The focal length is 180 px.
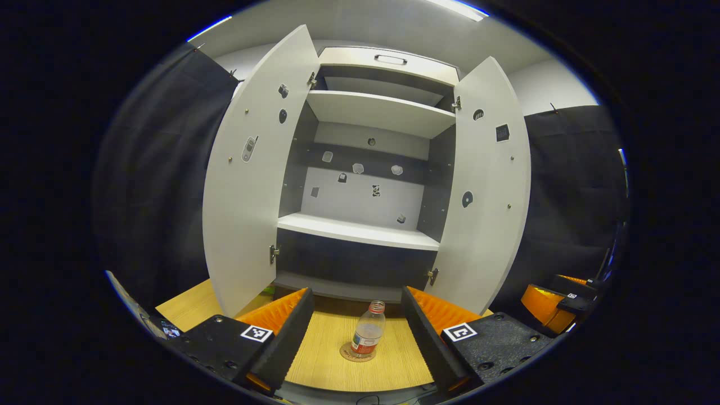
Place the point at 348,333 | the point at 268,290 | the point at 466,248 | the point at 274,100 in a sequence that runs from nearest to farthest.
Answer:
the point at 274,100, the point at 466,248, the point at 348,333, the point at 268,290

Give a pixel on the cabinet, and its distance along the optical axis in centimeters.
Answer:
(372, 169), 71.2 centimeters

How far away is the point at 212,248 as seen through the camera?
0.652ft

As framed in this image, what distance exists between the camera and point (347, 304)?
0.542 metres

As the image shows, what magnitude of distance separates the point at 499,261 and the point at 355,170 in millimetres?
613

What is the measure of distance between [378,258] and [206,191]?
64.5 cm

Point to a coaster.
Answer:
(350, 353)

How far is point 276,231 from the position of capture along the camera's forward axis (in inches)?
17.33

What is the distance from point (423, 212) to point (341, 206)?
1.081 feet

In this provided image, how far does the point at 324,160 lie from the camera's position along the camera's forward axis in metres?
0.705

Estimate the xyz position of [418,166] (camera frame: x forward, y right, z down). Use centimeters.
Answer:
(71.1, 25.0, -18.9)

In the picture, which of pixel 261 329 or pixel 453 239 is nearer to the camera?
pixel 261 329

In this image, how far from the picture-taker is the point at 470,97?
337mm

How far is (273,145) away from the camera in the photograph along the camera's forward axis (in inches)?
13.48

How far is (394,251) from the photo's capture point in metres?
0.692

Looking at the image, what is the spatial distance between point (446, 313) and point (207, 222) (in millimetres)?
297

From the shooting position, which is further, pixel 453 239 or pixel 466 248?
pixel 453 239

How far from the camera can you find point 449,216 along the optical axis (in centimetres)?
44.2

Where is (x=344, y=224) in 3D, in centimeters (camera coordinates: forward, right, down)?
(59.3, -4.7, 7.2)
